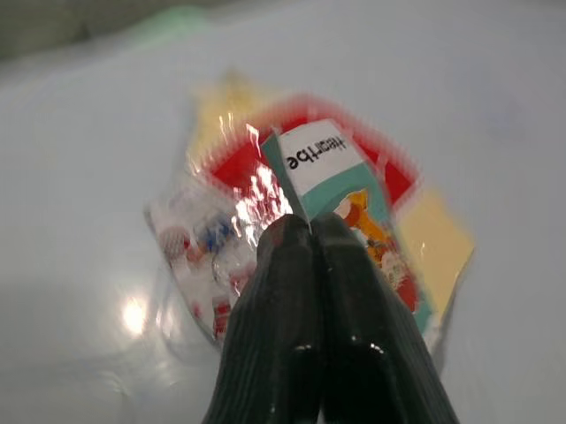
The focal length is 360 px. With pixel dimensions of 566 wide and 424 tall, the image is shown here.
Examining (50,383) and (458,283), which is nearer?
(50,383)

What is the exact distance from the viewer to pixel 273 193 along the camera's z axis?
143 mm

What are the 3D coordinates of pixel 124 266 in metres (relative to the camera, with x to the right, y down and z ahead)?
(-0.063, 0.024, 0.145)

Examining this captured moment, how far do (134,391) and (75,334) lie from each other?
0.031 metres

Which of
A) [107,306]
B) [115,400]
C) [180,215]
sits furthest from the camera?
[180,215]

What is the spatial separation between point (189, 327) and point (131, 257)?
0.041 metres

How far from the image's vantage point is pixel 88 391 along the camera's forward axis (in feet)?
0.369

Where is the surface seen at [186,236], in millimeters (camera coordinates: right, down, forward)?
(-38, 12, 145)

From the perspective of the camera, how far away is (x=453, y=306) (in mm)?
138

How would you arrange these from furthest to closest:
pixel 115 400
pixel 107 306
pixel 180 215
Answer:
1. pixel 180 215
2. pixel 107 306
3. pixel 115 400

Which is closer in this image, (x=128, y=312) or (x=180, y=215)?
(x=128, y=312)

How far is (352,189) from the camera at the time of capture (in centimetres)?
13.1

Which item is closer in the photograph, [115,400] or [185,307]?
[115,400]

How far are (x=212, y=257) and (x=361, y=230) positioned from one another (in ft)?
0.184

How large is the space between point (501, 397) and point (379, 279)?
8.6 centimetres

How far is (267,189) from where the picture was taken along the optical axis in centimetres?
14.5

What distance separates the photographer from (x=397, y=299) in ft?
0.212

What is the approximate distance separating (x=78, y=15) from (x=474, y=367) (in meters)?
1.066

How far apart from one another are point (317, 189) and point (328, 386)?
0.074 m

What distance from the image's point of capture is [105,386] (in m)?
0.114

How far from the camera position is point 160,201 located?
0.168 meters

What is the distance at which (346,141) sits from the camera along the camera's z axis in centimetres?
15.1

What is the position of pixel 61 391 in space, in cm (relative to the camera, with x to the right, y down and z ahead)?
(-6.8, 5.8, 11.2)
